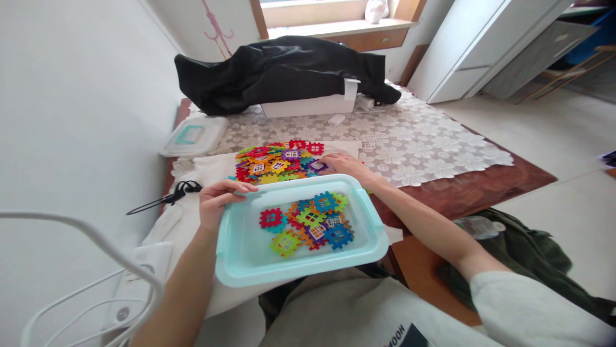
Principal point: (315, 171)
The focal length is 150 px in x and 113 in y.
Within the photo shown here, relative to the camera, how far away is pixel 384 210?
0.366 m

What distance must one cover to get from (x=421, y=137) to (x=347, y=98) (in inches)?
11.96

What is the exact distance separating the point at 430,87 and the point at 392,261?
7.662 feet

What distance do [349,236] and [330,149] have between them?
1.031ft

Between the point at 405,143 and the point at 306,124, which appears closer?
the point at 405,143

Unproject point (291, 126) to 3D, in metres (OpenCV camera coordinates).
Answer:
(-0.091, -0.221, 0.567)

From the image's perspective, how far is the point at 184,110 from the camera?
650mm

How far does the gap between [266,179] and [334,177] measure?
192 mm

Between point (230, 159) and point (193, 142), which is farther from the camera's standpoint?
point (193, 142)

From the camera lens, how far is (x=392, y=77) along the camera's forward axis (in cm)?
201.4

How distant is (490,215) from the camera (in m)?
0.562

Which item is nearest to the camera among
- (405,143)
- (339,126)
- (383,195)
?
(383,195)

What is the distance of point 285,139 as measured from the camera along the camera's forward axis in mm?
524

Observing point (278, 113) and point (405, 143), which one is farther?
point (278, 113)

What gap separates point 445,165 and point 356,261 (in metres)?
0.444

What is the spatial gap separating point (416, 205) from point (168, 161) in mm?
727

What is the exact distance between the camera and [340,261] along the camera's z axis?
200mm

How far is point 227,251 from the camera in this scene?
0.717 ft

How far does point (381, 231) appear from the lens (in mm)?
225

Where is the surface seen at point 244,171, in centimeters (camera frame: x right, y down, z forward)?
(-19.5, 0.2, 41.9)

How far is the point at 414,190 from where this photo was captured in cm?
40.1

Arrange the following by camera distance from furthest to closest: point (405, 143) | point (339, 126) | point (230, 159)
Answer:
1. point (339, 126)
2. point (405, 143)
3. point (230, 159)

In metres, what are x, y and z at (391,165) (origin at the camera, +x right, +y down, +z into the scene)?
(0.221, -0.019, 0.446)
